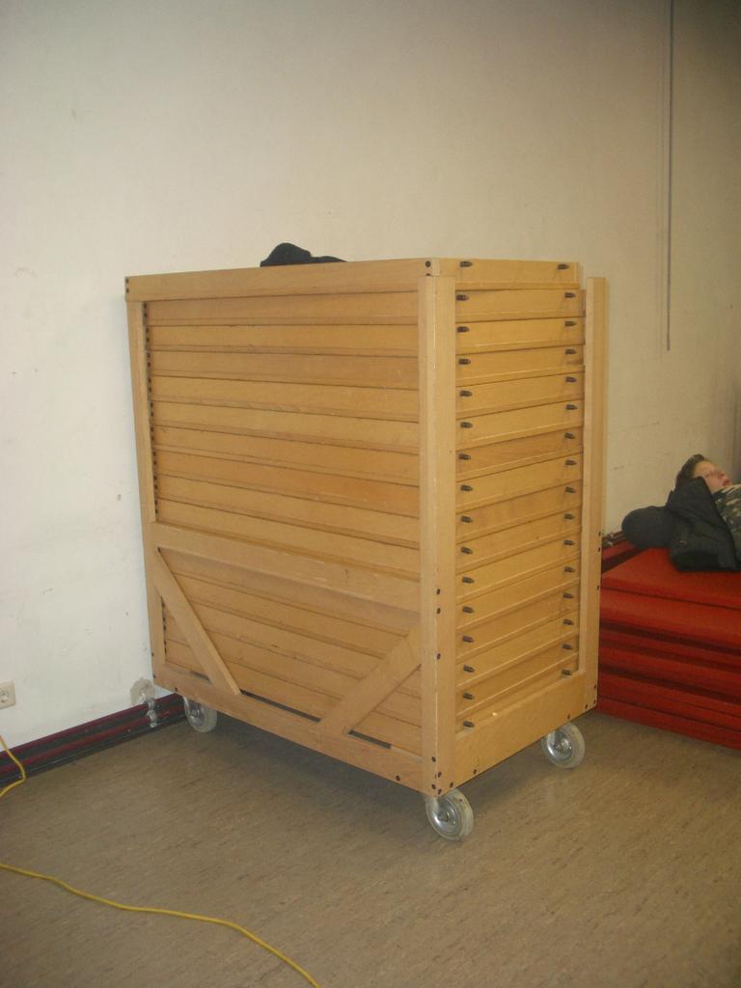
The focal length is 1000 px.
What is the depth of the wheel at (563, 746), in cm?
318.6
